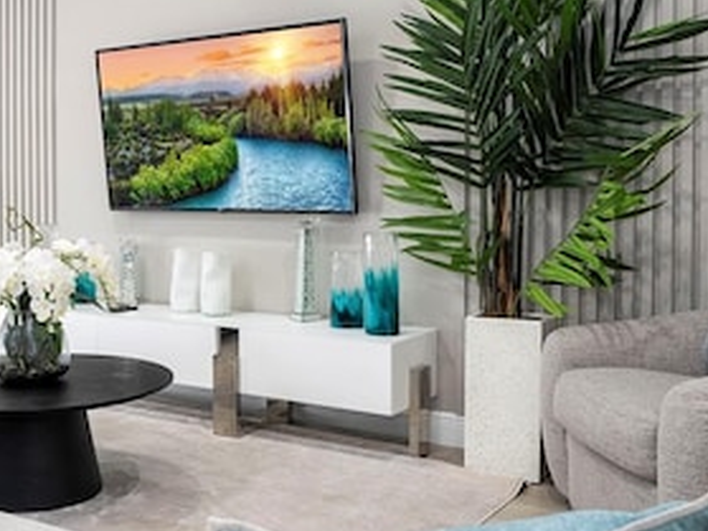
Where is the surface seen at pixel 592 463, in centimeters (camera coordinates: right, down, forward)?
(64, 54, 274)

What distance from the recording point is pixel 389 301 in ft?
11.8

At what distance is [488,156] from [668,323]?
770mm

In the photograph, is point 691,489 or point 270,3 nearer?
point 691,489

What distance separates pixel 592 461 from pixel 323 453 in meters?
1.15

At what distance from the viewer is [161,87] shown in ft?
13.5

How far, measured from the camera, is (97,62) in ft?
14.0

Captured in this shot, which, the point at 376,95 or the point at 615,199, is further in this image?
the point at 376,95

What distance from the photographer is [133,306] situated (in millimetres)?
4204

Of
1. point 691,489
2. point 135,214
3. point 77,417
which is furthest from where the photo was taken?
point 135,214

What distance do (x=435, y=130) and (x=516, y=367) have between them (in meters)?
0.95

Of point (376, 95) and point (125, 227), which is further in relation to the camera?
point (125, 227)

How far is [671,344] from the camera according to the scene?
3.02 metres

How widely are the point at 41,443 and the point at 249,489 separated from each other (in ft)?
2.40

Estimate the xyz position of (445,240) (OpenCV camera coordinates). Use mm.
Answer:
(320, -96, 3477)

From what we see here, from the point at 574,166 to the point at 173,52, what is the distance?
1842mm

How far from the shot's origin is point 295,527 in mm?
2811

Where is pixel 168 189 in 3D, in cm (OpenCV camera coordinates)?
(-85, -35, 418)

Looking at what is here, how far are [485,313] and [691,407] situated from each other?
50.1 inches

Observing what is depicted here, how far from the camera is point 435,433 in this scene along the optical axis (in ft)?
12.4

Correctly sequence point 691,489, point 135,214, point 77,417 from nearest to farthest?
point 691,489 < point 77,417 < point 135,214

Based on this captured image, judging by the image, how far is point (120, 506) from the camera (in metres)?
2.88

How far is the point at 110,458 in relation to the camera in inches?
132
